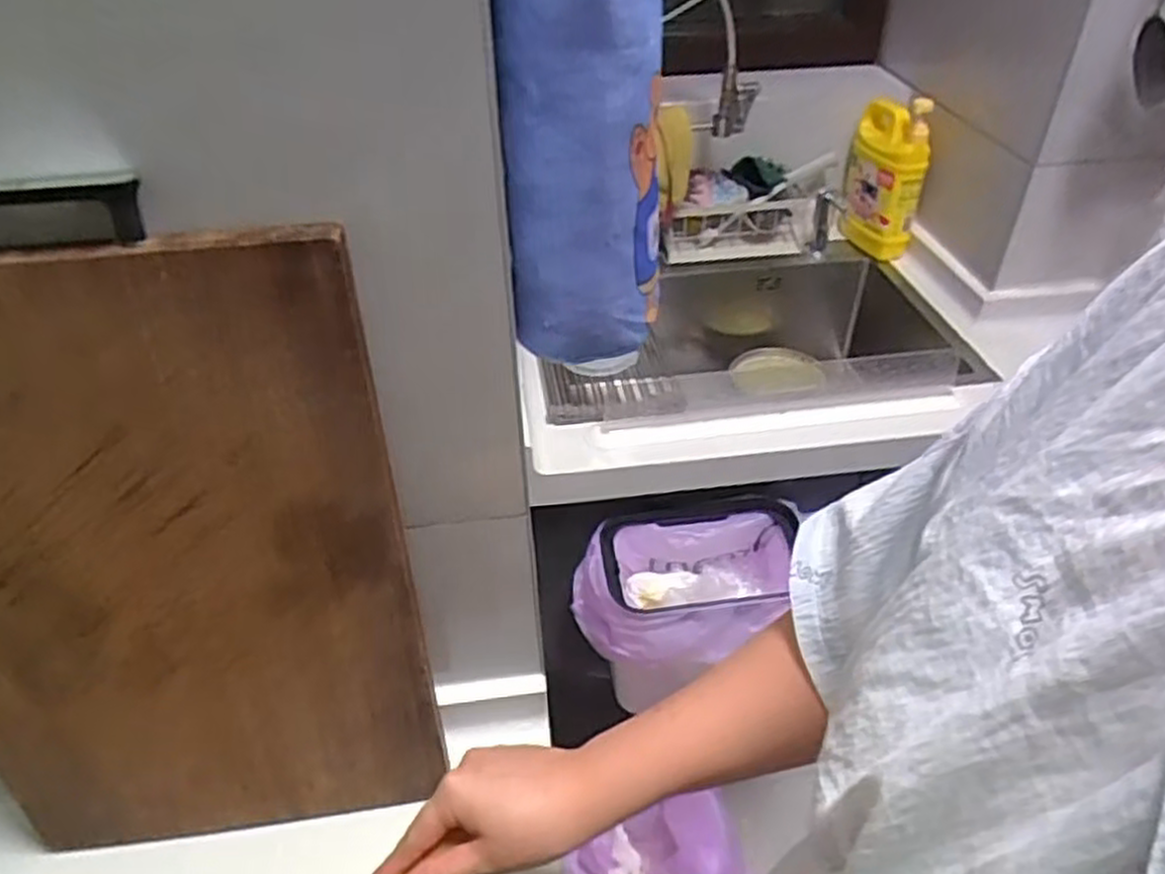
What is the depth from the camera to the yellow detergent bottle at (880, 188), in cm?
127.1
